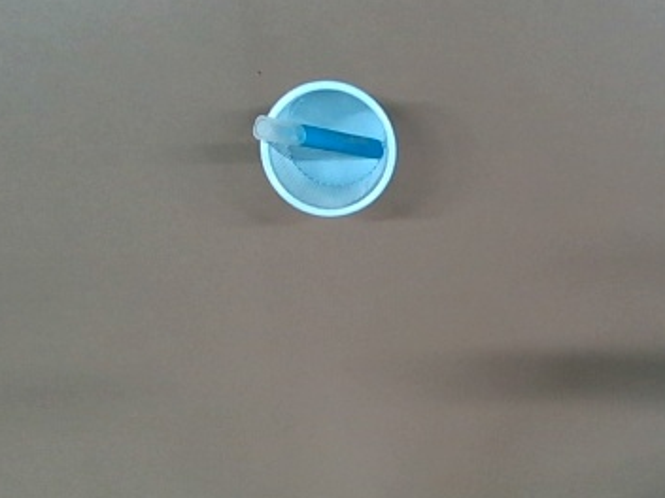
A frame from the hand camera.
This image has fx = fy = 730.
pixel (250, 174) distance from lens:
603 mm
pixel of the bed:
No bed in this image
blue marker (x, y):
(331, 140)
